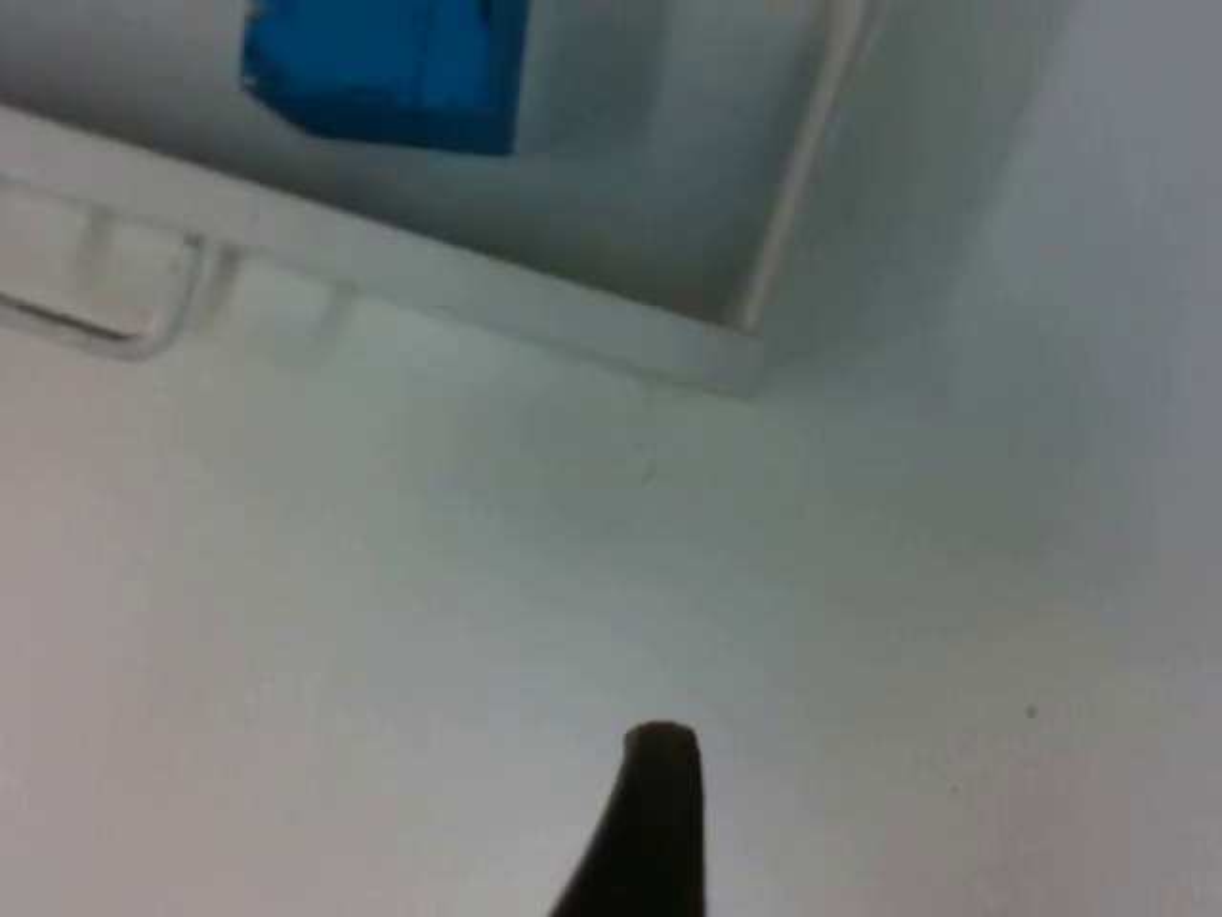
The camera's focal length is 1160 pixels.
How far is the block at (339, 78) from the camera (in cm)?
25.8
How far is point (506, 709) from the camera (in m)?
0.30
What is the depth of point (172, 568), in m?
0.30
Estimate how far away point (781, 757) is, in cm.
29.6
